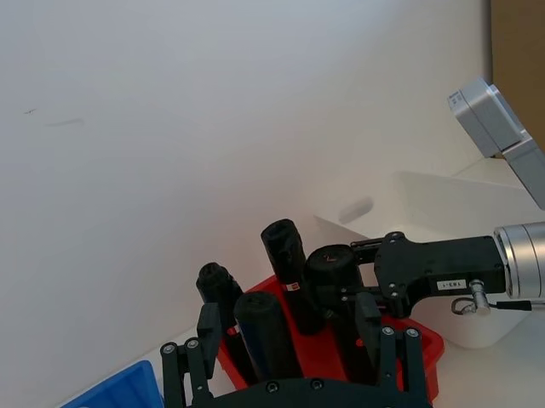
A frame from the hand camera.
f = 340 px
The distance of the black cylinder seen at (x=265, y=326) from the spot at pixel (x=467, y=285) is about 16 cm.
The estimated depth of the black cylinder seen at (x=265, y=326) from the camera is 28 cm.
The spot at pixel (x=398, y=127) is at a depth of 69 cm.
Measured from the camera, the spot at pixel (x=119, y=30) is 42 cm away.
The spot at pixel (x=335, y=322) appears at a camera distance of 32 cm.
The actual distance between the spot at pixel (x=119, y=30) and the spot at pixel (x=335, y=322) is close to 43 cm.
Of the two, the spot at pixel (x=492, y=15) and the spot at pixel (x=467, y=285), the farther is the spot at pixel (x=492, y=15).
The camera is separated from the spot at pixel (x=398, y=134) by 69 cm.
